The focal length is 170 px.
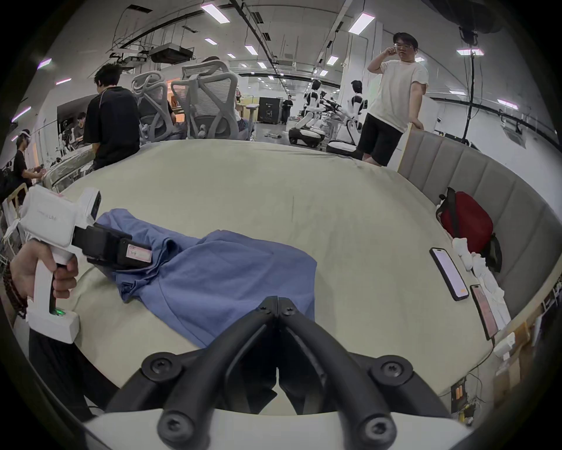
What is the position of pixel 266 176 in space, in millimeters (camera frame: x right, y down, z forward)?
(-46, -155, 517)

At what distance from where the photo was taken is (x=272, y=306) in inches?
3.69

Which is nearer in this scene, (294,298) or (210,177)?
(294,298)

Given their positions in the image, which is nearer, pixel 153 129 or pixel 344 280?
pixel 344 280

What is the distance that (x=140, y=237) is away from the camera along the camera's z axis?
7.92 inches

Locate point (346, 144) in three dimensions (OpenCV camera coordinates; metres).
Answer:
(1.147, -1.415, 2.554)

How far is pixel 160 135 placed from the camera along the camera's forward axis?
1195mm

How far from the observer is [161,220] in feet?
0.958

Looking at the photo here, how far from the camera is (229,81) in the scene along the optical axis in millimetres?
762

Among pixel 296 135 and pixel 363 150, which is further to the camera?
pixel 296 135

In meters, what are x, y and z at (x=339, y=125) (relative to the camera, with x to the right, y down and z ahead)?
(1.263, -2.161, 3.062)

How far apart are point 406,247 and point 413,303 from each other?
0.157 metres

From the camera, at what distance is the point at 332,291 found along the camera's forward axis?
223 mm

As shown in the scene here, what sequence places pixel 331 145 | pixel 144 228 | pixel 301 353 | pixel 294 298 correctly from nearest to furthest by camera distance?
1. pixel 301 353
2. pixel 294 298
3. pixel 144 228
4. pixel 331 145

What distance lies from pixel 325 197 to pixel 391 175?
0.698 meters

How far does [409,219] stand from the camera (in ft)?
1.412

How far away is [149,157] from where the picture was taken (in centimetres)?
64.1

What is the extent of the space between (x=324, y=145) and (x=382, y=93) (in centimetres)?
269.8

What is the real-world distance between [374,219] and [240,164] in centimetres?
48.9

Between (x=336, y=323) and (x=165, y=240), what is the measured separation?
258 millimetres

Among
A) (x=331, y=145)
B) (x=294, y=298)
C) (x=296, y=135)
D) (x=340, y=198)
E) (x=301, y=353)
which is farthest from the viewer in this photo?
(x=296, y=135)

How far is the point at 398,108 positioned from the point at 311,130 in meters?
2.772

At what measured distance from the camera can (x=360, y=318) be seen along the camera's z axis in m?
0.189
